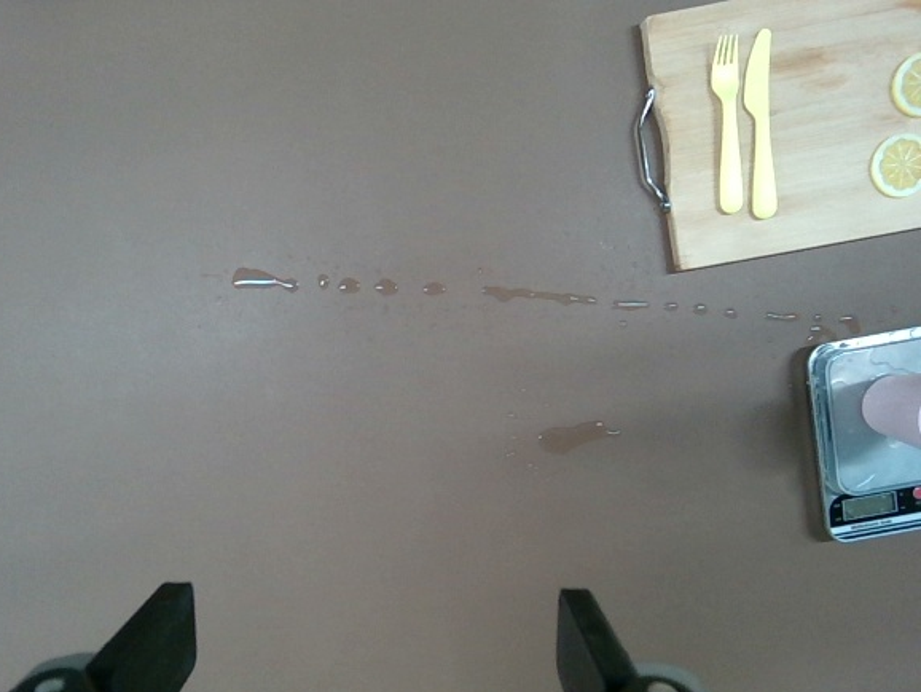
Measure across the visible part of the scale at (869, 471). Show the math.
Actual size ≈ 20.3 cm
Edge pixels: (863, 337), (863, 538)
Apparent size = 538 - 337 = 201 px
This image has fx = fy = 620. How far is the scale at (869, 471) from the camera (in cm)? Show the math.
Depth = focal length * actual size / apparent size = 620 * 20.3 / 201 = 62.6 cm
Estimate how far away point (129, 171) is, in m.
0.59
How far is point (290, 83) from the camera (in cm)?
58.3
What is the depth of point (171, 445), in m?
0.62
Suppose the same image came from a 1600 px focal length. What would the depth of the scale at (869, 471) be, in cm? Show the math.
Depth = focal length * actual size / apparent size = 1600 * 20.3 / 201 = 161.6 cm
